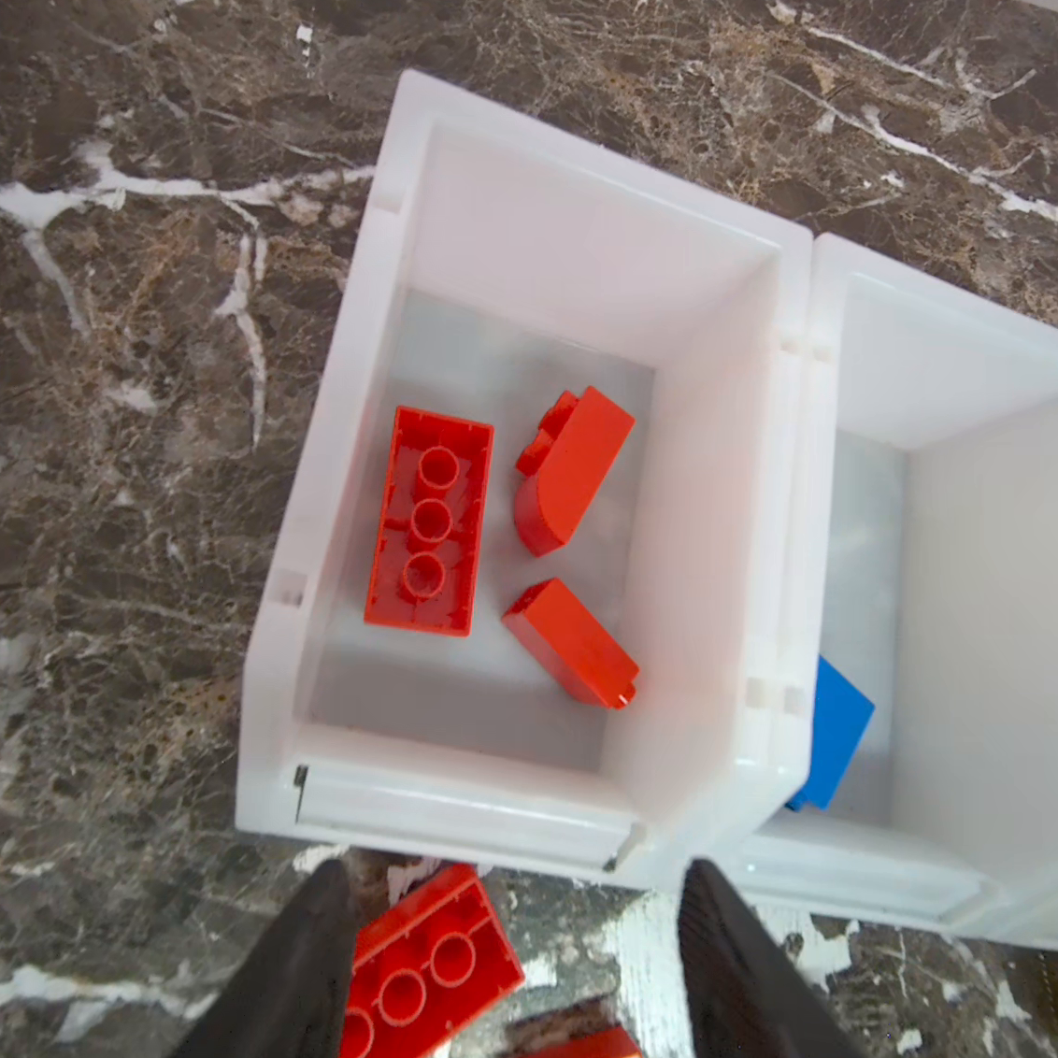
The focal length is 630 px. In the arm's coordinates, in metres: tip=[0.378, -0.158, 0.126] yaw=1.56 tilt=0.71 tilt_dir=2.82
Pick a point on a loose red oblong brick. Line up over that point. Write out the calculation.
Loose red oblong brick: at (415, 978)
Going straight down, the gripper lands at: (434, 804)
Gap right in the picture ~ 0.000 m
Gap up in the picture ~ -0.047 m
Picture right, in the arm's axes = (cos(yaw), sin(yaw)) = (cos(1.56), sin(1.56)) = (0.011, 1.000)
Picture up, in the arm's axes = (-sin(yaw), cos(yaw)) = (-1.000, 0.011)
Move = gap right * picture right + gap up * picture up = 0.000 * (0.011, 1.000) + (-0.047) * (-1.000, 0.011) = (0.047, -0.001) m
Goal = tip + move = (0.378, -0.158) + (0.047, -0.001) = (0.425, -0.159) m
Distance to move = sqrt(0.047**2 + (-0.001)**2) = 0.047 m
Lined up to begin with (within 0.02 m)? 0.047 >= 0.02, so no
